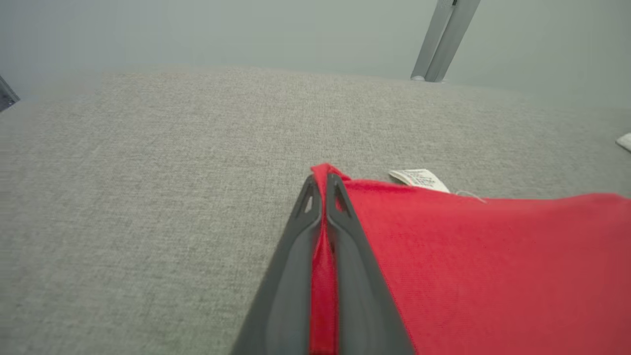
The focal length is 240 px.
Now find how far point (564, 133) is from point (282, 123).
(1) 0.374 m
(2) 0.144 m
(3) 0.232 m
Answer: 3
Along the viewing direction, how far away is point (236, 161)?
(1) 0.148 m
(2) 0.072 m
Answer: 1
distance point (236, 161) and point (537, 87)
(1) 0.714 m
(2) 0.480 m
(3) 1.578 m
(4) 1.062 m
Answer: 1
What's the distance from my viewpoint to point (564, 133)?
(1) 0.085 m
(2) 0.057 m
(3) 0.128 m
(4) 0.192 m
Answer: 4
